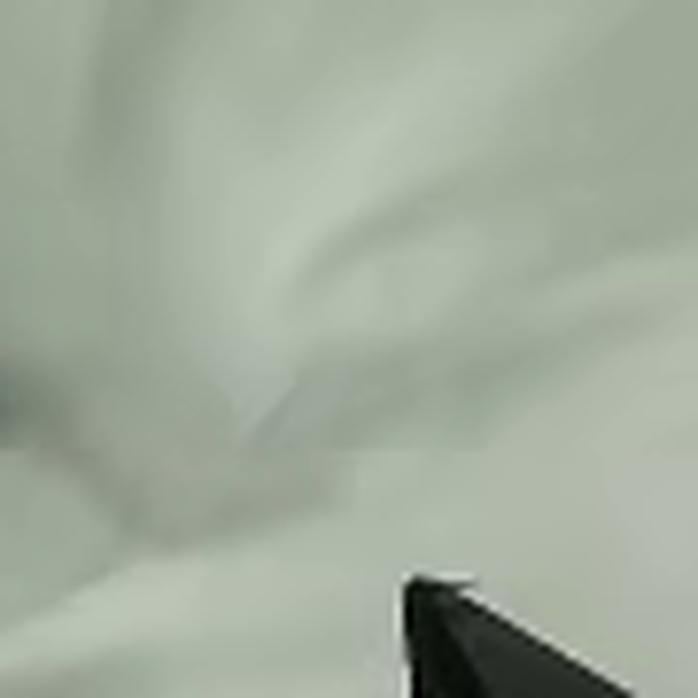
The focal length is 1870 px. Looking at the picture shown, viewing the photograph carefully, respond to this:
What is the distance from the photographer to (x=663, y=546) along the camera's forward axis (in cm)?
24.8

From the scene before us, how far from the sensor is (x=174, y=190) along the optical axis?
0.639 ft

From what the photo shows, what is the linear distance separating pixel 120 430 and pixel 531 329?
1.99 inches

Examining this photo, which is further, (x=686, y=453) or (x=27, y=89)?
(x=686, y=453)

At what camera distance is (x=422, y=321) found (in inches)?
8.41

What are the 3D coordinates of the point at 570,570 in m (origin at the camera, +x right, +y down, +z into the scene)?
(0.028, 0.028, 0.243)

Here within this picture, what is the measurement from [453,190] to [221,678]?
0.066 m

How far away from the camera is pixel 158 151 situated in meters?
0.192

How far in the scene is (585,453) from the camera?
0.770 ft

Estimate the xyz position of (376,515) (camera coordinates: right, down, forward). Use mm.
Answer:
(3, 20, 224)

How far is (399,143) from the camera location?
204 millimetres

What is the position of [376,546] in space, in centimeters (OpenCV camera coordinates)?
(0.3, 2.4, 22.7)

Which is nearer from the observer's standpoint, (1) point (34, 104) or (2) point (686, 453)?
(1) point (34, 104)

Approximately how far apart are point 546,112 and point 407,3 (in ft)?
0.075

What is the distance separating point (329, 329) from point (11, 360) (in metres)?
0.036

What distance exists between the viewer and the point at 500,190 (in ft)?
0.695

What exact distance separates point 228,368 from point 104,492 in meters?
0.019

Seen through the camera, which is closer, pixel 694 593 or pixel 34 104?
pixel 34 104

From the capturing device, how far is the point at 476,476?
229mm

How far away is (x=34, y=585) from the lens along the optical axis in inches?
8.08

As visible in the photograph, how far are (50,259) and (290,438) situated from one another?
0.123ft
